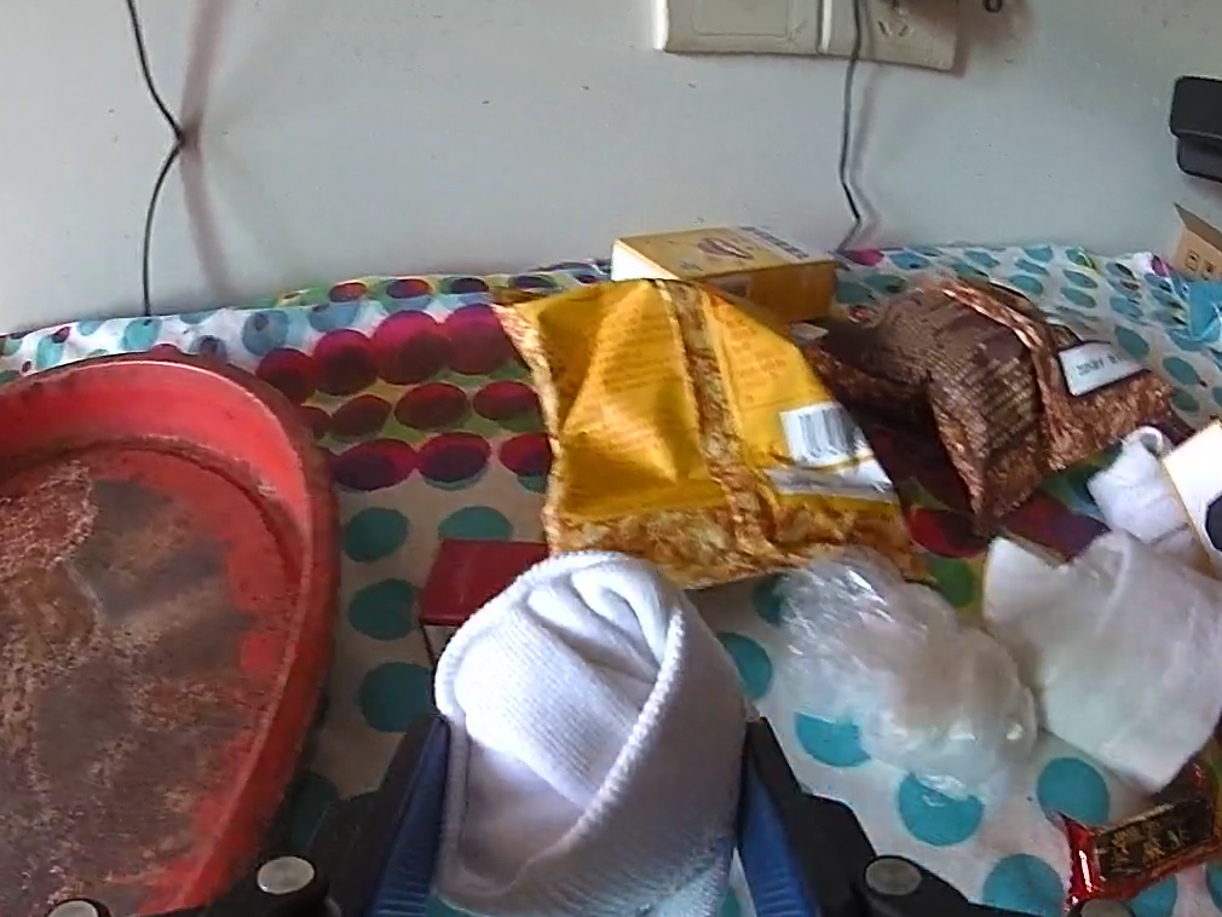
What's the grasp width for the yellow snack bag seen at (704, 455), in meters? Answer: Best guess: 0.092 meters.
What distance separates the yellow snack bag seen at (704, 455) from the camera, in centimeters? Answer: 22.6 centimeters.
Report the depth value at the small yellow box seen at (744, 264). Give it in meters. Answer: The camera is 0.291 meters from the small yellow box seen at (744, 264).
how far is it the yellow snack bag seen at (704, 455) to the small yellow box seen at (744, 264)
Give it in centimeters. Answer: I get 11.4 centimeters.
